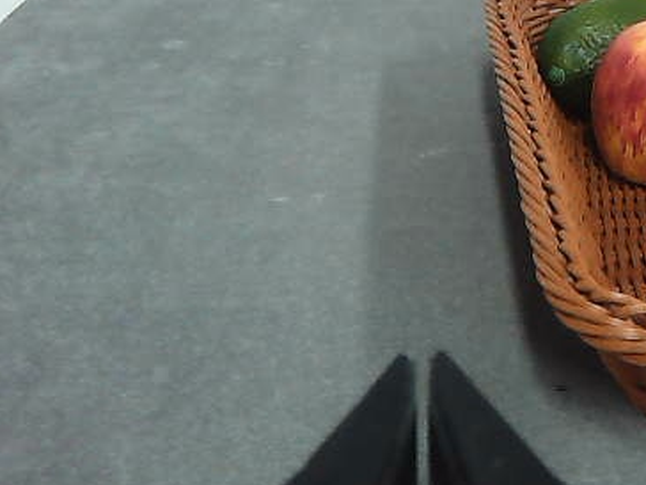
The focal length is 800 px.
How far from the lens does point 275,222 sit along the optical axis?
36.0 cm

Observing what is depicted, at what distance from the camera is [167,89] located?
0.47m

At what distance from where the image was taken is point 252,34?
1.763 ft

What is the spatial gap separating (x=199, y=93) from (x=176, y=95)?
1.3cm

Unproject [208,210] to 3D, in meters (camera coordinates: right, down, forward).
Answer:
(-0.051, -0.015, 0.372)

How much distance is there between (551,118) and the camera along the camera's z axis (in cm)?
33.8

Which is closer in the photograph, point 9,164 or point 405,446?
point 405,446

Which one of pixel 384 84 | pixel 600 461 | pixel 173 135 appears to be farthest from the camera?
pixel 384 84

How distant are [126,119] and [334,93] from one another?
0.11 metres

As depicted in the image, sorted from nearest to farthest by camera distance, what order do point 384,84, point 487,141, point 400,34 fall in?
point 487,141 → point 384,84 → point 400,34

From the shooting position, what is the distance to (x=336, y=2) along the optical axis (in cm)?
57.8

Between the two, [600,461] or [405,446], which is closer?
[405,446]

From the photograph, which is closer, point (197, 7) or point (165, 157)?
point (165, 157)

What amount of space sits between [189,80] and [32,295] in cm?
19.3

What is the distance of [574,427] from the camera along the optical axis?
255mm

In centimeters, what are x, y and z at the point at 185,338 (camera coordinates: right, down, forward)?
(-4.9, 3.5, 30.6)

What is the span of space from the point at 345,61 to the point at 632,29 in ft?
0.68

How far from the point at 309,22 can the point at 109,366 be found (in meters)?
0.33

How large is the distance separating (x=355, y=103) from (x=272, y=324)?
0.18 meters

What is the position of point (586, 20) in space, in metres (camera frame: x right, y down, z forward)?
(0.126, -0.106, 0.369)

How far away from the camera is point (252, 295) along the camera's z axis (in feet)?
1.05

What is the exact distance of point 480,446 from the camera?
9.2 centimetres

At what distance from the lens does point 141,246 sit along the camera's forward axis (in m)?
0.35
